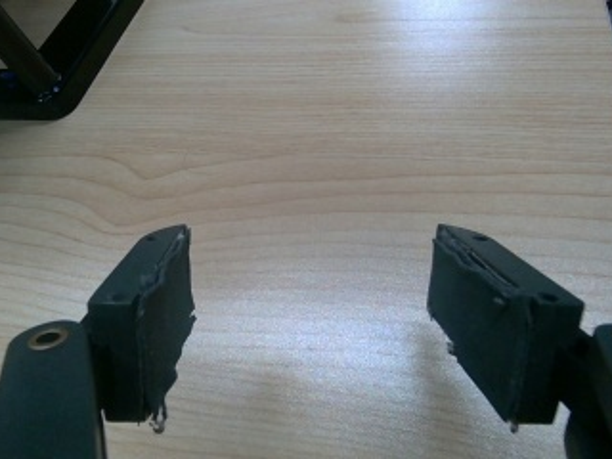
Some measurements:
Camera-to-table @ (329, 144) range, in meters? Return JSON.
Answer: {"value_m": 0.178}
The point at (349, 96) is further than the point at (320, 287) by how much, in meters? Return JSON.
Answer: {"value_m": 0.043}
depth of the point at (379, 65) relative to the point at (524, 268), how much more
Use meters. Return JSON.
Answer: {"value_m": 0.119}
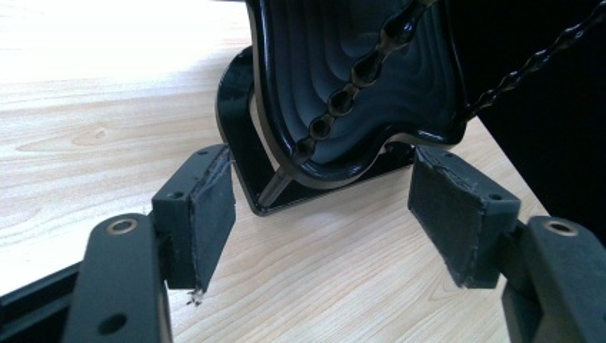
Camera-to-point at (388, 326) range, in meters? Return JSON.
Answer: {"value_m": 0.332}
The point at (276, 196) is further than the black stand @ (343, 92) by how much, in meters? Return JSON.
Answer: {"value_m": 0.120}
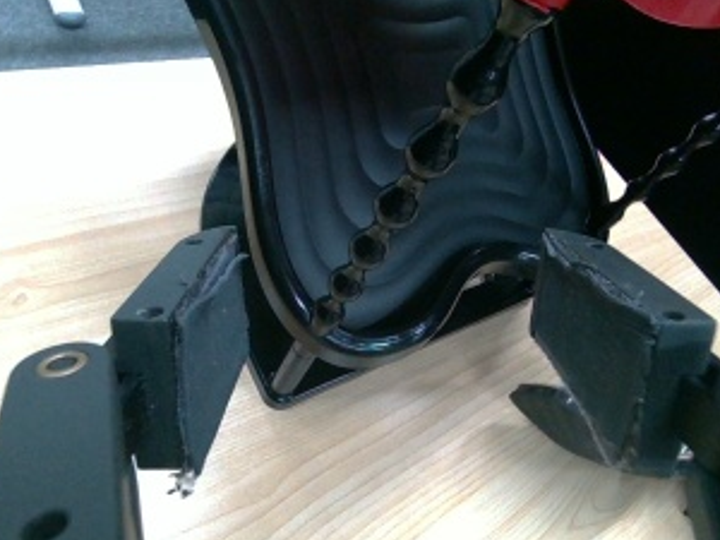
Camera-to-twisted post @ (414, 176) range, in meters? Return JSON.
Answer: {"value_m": 0.171}
